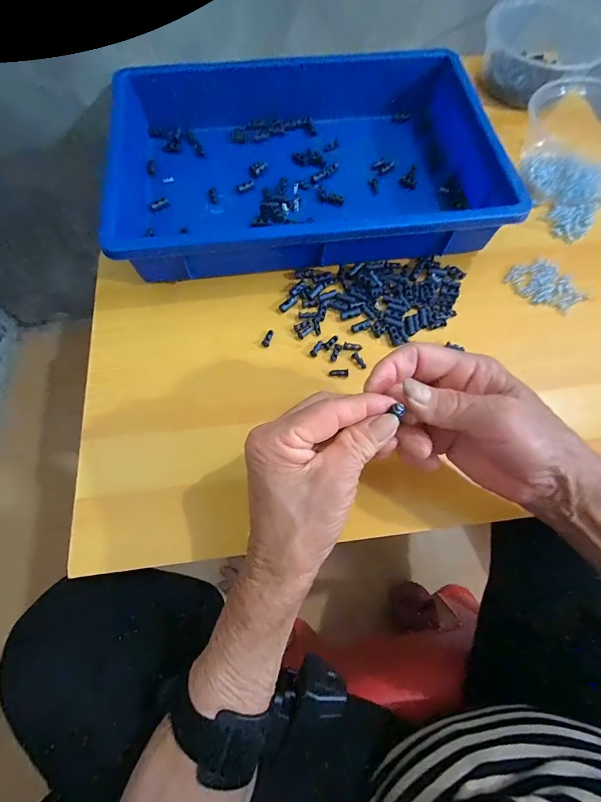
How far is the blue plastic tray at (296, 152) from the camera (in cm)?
36.9
